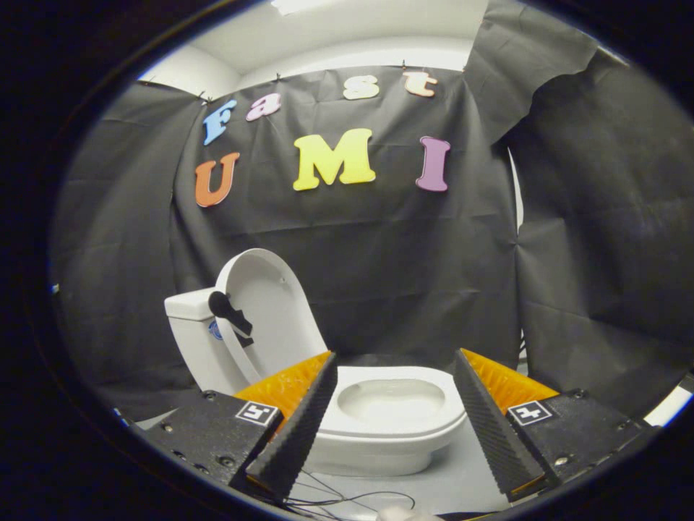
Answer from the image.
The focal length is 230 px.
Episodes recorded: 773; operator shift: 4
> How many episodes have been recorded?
773 episodes have been recorded.
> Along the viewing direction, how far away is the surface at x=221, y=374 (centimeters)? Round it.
~35 cm
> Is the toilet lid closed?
No, the lid is raised.
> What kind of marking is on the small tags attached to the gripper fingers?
Black and white square patterns
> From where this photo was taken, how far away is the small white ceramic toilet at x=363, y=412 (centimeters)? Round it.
~50 cm
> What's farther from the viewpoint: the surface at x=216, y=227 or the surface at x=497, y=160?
The surface at x=216, y=227
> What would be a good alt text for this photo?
A fisheye view of a gripper in front of a white toilet, with colorful letters on a black backdrop behind it.
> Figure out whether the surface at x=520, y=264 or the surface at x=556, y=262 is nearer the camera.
The surface at x=556, y=262
